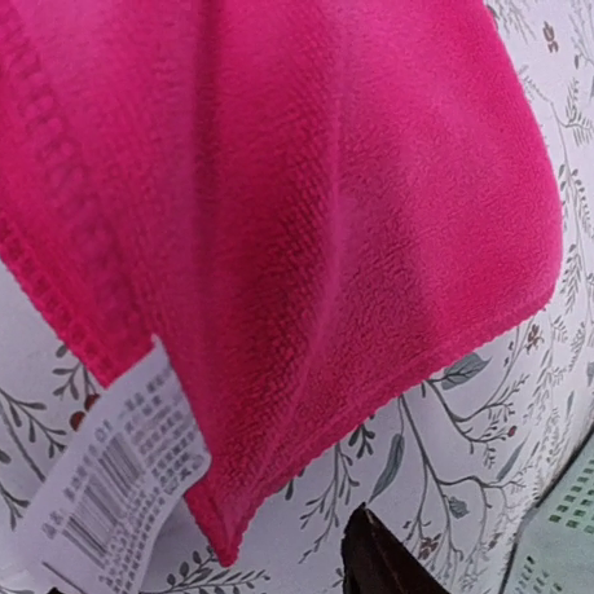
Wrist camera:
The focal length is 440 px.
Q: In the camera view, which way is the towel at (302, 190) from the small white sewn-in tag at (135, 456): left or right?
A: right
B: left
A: A
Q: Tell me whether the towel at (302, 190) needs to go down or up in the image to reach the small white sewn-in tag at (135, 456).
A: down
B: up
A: A
